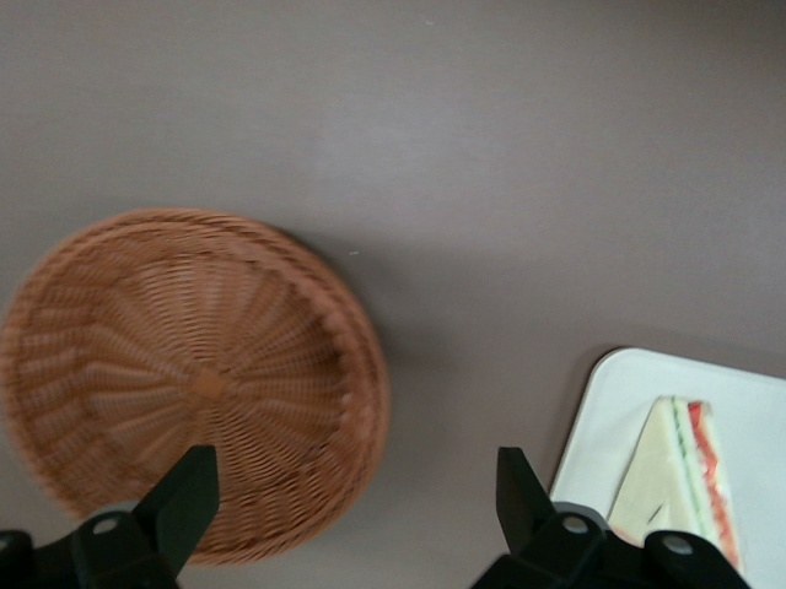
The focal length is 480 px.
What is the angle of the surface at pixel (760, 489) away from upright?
89°

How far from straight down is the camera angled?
12°

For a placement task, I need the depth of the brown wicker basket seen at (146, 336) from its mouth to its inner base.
1.8 in

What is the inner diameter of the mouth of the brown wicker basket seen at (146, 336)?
10.6 in

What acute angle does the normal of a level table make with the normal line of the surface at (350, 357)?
61°

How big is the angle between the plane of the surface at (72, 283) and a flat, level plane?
58°

